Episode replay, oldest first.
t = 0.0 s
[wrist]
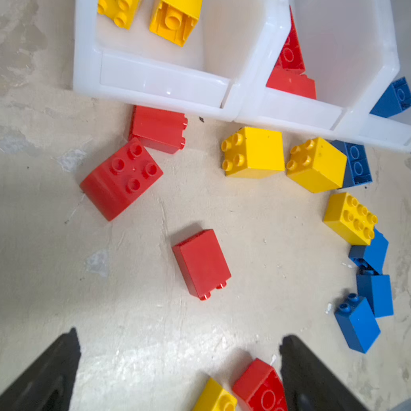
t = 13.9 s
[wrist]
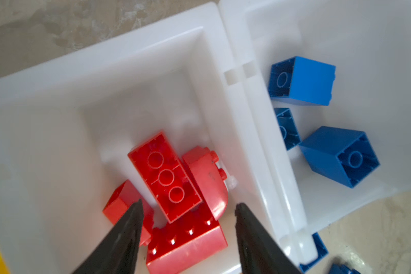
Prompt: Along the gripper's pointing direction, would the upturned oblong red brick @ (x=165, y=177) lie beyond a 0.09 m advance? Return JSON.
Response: {"result": false}

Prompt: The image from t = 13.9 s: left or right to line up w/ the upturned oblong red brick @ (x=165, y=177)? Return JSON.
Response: {"result": "left"}

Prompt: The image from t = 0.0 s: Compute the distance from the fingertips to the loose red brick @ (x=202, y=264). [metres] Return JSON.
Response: {"result_m": 0.101}

